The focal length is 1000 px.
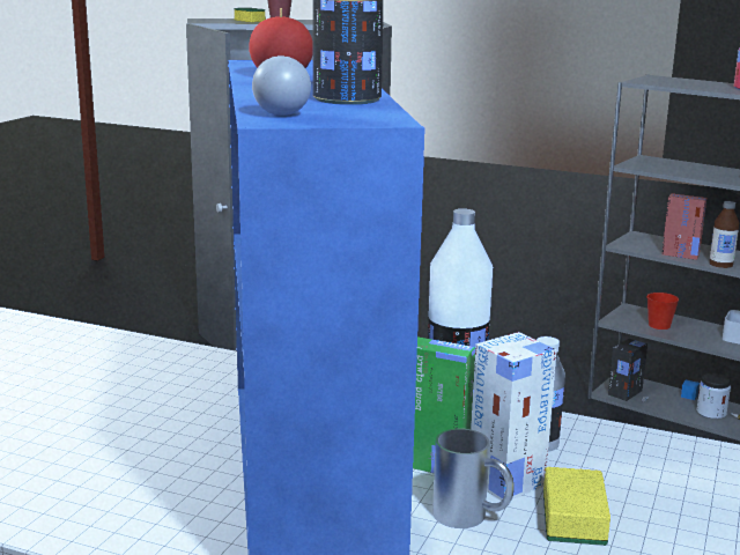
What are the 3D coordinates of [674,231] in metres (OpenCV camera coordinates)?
(0.827, -0.124, 2.697)

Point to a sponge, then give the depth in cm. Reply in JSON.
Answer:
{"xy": [576, 507], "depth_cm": 117.3}

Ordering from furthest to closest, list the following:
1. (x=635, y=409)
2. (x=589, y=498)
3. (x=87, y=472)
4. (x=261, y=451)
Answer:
(x=635, y=409) → (x=87, y=472) → (x=589, y=498) → (x=261, y=451)

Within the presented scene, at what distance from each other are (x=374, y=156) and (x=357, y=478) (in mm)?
340

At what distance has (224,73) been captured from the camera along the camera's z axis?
9.301ft

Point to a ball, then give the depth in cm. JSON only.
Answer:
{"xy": [281, 86], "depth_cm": 94.2}

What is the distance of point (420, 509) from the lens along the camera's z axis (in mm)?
1236

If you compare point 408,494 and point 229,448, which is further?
point 229,448

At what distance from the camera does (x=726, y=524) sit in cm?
121.2

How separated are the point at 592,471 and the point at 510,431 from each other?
0.411 ft

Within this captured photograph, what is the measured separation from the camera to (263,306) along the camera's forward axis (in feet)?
3.165

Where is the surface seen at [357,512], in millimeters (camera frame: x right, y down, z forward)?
(-13, 248, 1056)

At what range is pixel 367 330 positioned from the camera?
3.244 ft

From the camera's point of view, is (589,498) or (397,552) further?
(589,498)

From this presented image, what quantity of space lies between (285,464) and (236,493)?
269 mm

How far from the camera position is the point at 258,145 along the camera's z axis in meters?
0.913

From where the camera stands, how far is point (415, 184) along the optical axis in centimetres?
94.7

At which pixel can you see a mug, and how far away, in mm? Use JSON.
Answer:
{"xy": [465, 479], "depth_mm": 1175}

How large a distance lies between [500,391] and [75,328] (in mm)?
876

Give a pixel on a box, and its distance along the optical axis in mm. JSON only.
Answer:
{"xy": [515, 408], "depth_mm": 1214}

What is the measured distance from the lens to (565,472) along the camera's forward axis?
1249 millimetres
